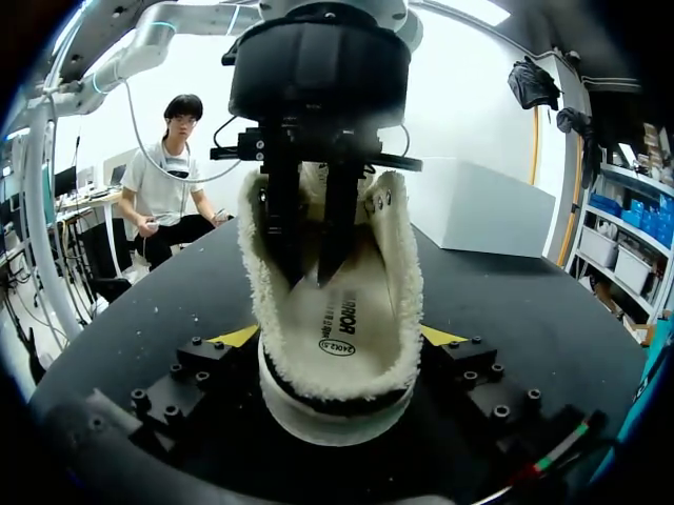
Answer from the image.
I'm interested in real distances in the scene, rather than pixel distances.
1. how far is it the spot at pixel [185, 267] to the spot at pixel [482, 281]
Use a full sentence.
distance from the spot at pixel [185, 267] to the spot at pixel [482, 281] is roughly 34.0 cm
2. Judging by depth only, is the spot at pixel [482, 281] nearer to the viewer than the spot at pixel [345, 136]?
No.
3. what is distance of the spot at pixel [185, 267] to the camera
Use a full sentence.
The distance between the lens and the spot at pixel [185, 267] is 19.7 cm.
